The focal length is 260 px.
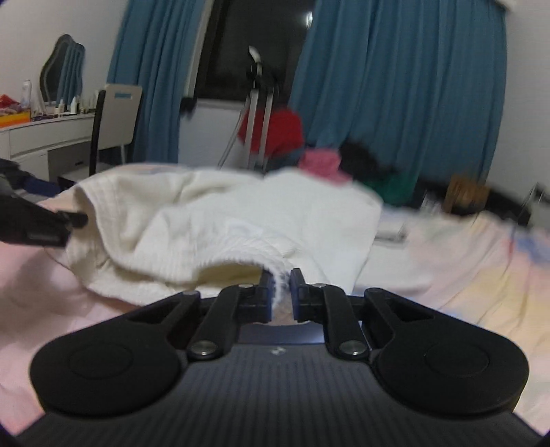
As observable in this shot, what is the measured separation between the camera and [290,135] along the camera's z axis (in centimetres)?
138.4

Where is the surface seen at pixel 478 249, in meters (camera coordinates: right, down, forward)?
(0.496, 0.080, 0.496)

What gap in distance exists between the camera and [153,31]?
60.80 inches

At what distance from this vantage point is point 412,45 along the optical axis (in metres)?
1.315

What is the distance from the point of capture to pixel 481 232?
22.62 inches

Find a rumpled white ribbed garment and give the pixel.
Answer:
(223, 213)

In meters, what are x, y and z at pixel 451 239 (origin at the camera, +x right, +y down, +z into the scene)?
(0.418, 0.054, 0.521)

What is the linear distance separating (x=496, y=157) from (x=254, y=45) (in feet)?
6.909

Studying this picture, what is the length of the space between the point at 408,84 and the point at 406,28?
44.3 cm

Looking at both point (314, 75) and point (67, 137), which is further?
point (314, 75)

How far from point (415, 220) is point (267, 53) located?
5.598ft

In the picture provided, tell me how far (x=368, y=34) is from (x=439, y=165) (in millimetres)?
1052

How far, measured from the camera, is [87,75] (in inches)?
57.94

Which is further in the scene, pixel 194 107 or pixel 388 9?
pixel 194 107

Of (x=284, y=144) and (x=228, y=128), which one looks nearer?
(x=284, y=144)

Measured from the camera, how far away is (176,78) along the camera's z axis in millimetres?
1631

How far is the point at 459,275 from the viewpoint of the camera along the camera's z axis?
15.43 inches

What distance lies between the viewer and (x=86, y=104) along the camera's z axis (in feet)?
5.023
